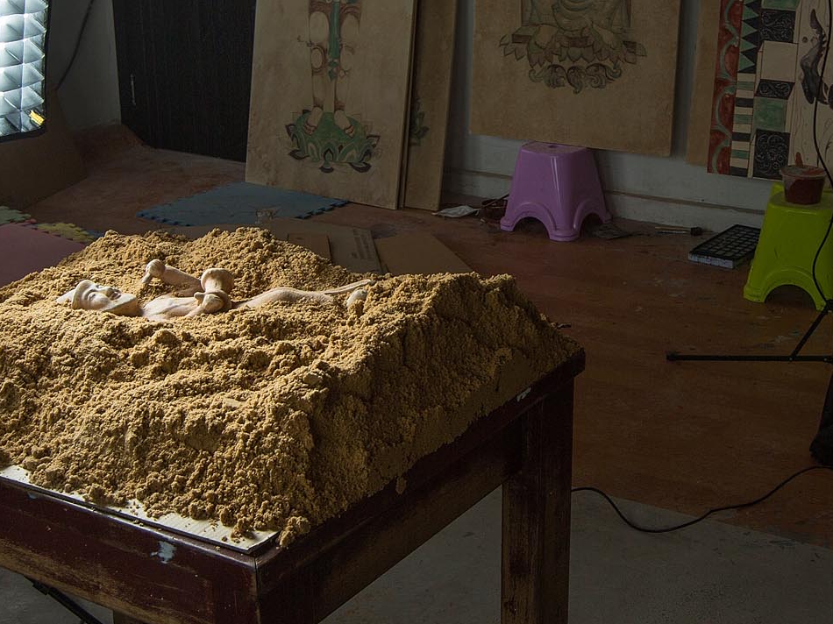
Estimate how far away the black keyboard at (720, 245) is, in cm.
493.4
